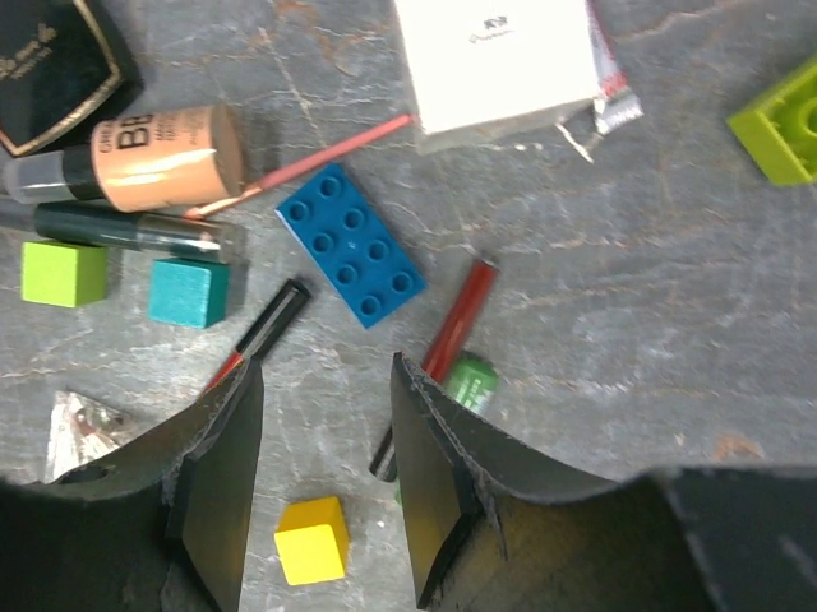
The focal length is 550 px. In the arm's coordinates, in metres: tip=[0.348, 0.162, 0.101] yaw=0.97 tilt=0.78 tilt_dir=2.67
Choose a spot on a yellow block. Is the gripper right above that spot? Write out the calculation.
Yellow block: at (309, 536)
Spot straight below the gripper: (353, 322)
Offset right in the image ≈ -0.016 m
Offset up in the image ≈ -0.088 m
Image right, in the arm's axes = (cos(yaw), sin(yaw)) = (cos(0.97), sin(0.97)) = (0.565, 0.825)
Image up, in the arm's axes = (-sin(yaw), cos(yaw)) = (-0.825, 0.565)
Move = offset right · image right + offset up · image up = -0.016 · (0.565, 0.825) + (-0.088) · (-0.825, 0.565) = (0.064, -0.063) m
New position = tip + move = (0.348, 0.162) + (0.064, -0.063) = (0.412, 0.099) m
Distance to move = √(0.064² + (-0.063)²) = 0.090 m
Lined up (within 0.02 m)? 0.090 ≥ 0.02, so no
